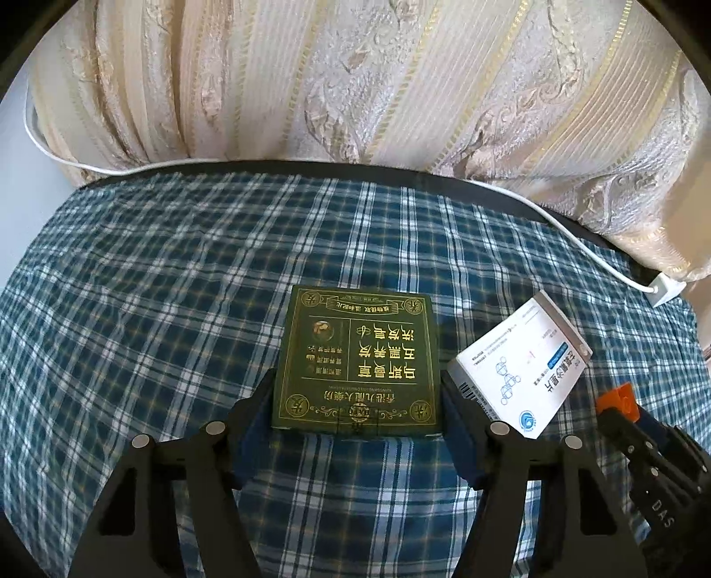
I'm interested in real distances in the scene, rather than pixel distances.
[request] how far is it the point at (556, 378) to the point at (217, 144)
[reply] Roughly 15.7 inches
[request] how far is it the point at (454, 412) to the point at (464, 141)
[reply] Roughly 10.2 inches
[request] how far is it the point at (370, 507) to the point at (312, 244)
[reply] Roughly 6.7 inches
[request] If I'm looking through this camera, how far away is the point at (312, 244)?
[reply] Roughly 7.7 inches
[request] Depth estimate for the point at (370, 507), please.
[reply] Roughly 3.9 inches
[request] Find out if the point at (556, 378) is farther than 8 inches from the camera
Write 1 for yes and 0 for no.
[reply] 0
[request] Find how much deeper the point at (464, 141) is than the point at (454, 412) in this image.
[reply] Roughly 5.7 inches
